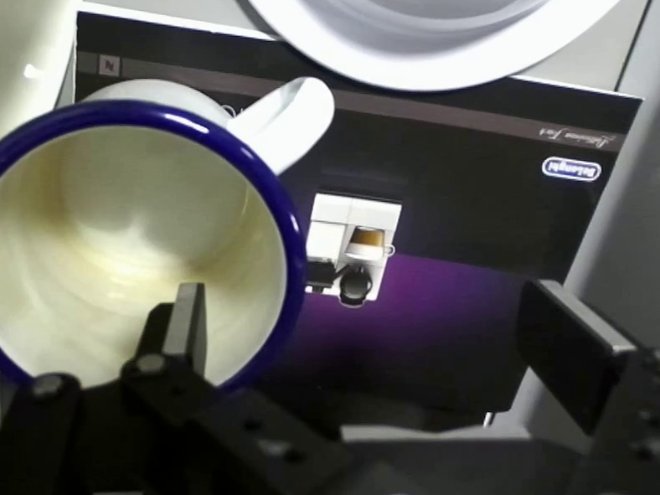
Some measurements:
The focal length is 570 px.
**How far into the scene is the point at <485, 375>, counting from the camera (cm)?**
28.0 centimetres

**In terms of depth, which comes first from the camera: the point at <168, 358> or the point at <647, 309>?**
the point at <168, 358>

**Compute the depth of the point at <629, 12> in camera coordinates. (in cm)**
22.5 centimetres

